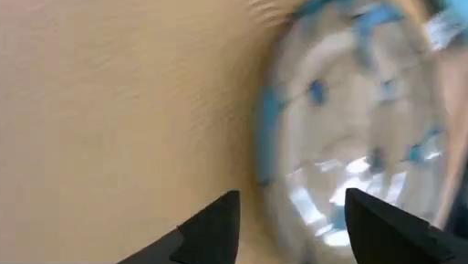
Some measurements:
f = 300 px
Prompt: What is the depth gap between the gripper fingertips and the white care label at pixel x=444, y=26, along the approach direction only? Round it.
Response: Looks like 27 centimetres.

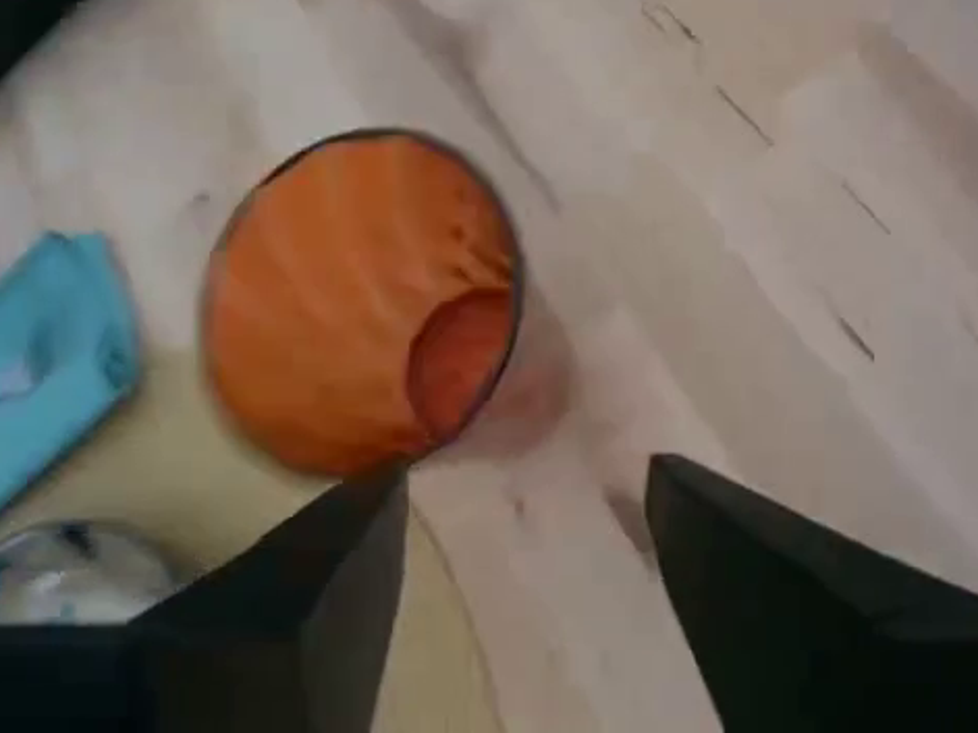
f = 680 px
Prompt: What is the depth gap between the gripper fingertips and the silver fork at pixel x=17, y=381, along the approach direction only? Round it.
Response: Looks like 22 centimetres.

